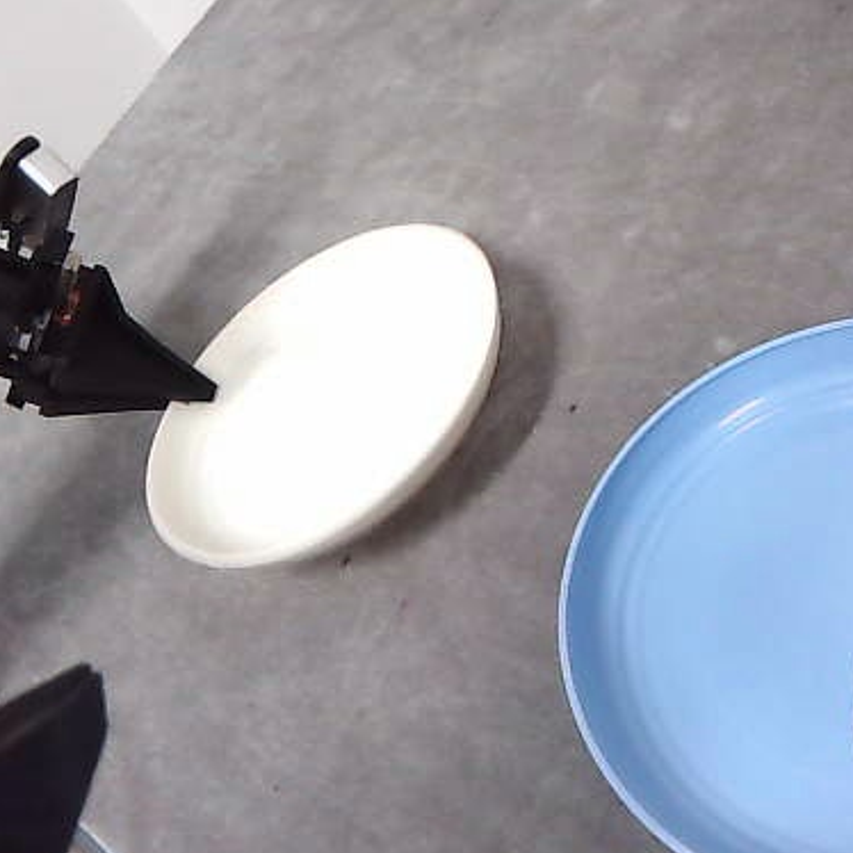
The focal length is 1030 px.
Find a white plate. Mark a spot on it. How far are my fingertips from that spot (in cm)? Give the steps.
Where the fingertips would meet: at (489, 695), depth ≈ 12.3 cm
White plate: at (354, 370), depth ≈ 50.6 cm
Ahead = object depth - fingertip depth = 50.6 - 12.3 = 38.3 cm
Right of the fingertips ≈ -6.4 cm
Down from the fingertips ≈ -6.8 cm
Straight-line distance = sqrt(ahead^2 + right^2 + down^2) = sqrt(38.3^2 + (-6.4)^2 + (-6.8)^2) = 39.4 cm
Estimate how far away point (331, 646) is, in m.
0.43
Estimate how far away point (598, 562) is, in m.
0.37
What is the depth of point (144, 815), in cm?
43.4
